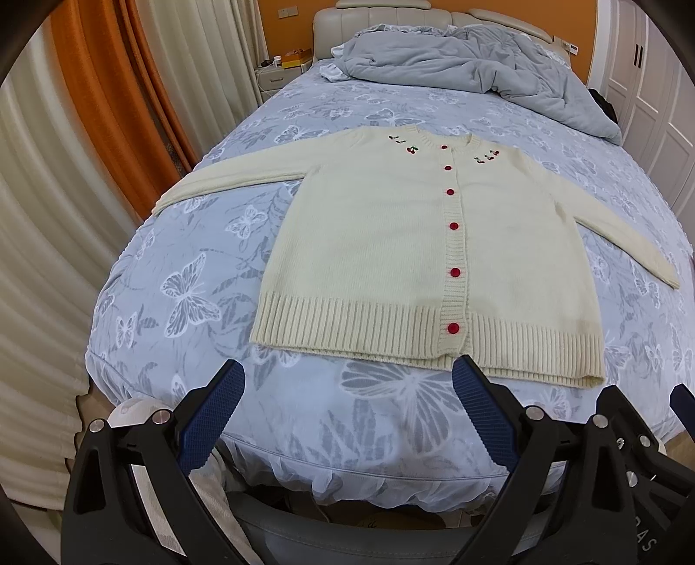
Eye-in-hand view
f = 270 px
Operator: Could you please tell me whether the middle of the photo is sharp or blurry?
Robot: Fairly sharp
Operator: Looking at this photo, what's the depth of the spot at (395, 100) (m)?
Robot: The camera is 0.700 m from the spot at (395, 100).
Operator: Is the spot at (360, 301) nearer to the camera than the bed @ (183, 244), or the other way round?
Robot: The closer one is the spot at (360, 301).
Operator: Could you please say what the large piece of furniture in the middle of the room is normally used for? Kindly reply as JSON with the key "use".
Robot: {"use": "sleeping or resting"}
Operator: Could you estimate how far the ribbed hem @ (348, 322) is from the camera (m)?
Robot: I'd estimate 0.291 m.
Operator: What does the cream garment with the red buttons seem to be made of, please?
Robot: Knitted yarn
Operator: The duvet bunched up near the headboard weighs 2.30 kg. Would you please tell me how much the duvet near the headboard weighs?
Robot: The duvet near the headboard weighs 2.30 kg.
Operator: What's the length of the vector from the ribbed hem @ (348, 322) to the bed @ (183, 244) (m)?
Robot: Estimated: 0.322 m.
